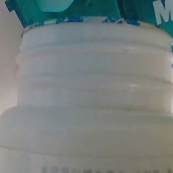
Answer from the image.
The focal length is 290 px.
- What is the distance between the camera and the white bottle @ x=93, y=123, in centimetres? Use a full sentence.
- The estimated depth of the white bottle @ x=93, y=123 from the camera is 5.5 centimeters.
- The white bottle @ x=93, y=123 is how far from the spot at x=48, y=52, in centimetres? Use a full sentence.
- The real-world distance between the spot at x=48, y=52 and the white bottle @ x=93, y=123 is approximately 1.8 centimeters.
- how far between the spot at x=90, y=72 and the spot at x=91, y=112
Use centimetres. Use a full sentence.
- As the crow flies, the spot at x=90, y=72 to the spot at x=91, y=112 is 0.8 centimeters.
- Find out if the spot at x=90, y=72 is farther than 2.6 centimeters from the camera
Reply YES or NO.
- YES
